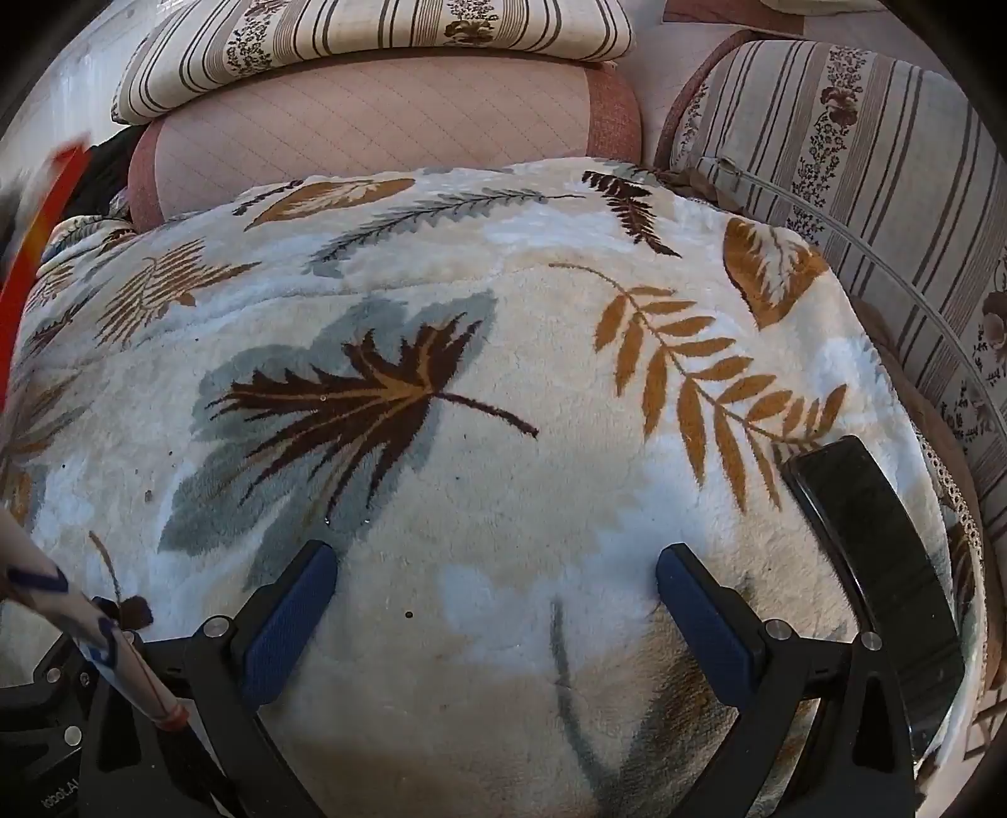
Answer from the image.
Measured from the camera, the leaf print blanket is 143 mm away.
